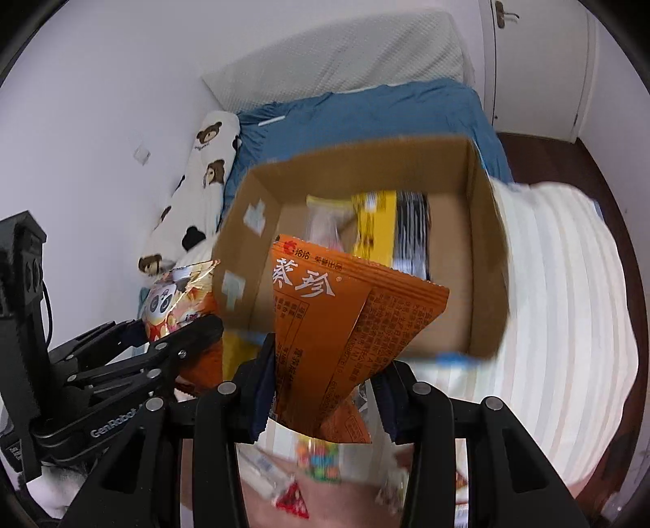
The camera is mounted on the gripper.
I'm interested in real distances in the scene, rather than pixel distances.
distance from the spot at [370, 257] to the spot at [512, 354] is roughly 0.206 metres
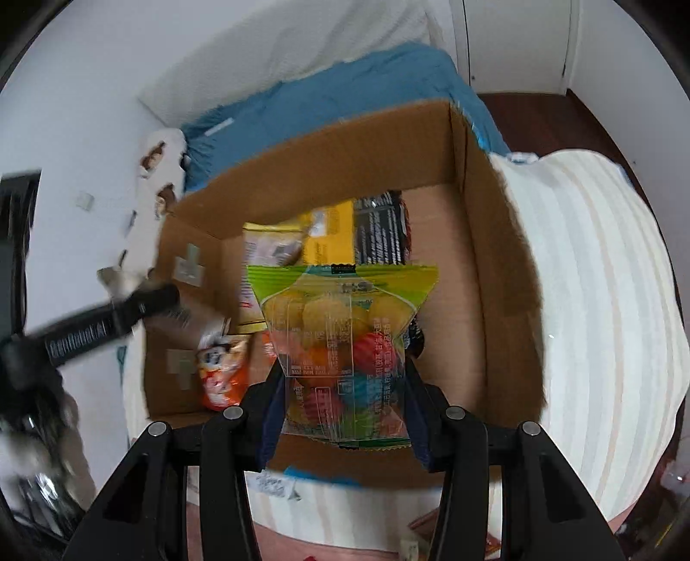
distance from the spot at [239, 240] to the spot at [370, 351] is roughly 0.269 metres
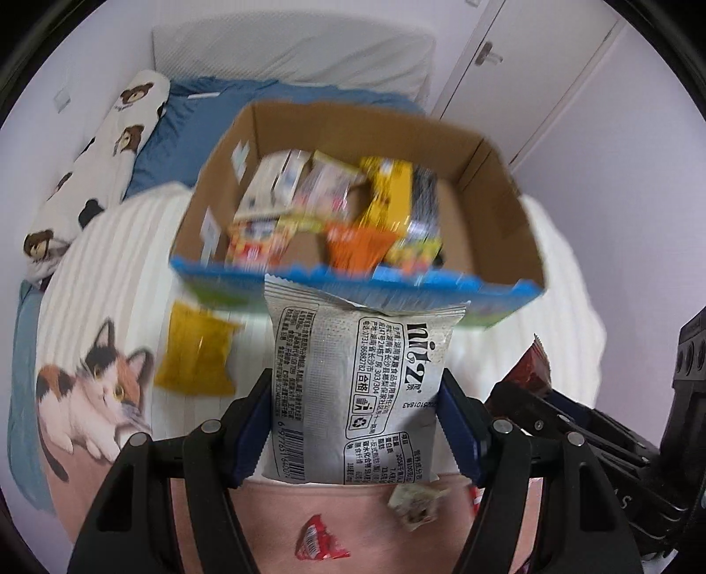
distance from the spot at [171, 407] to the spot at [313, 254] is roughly 0.232 metres
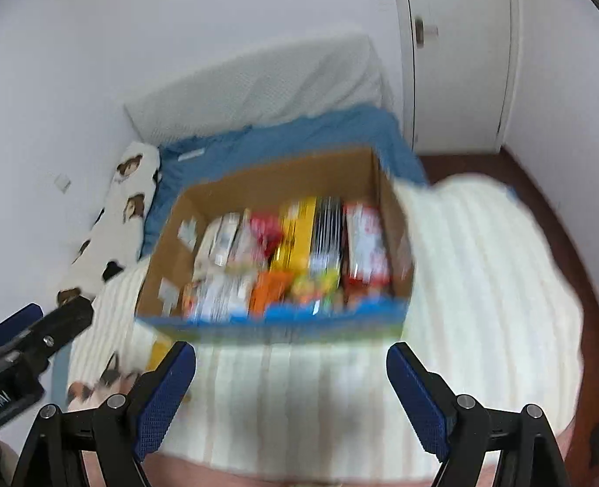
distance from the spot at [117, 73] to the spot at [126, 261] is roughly 1.197 metres
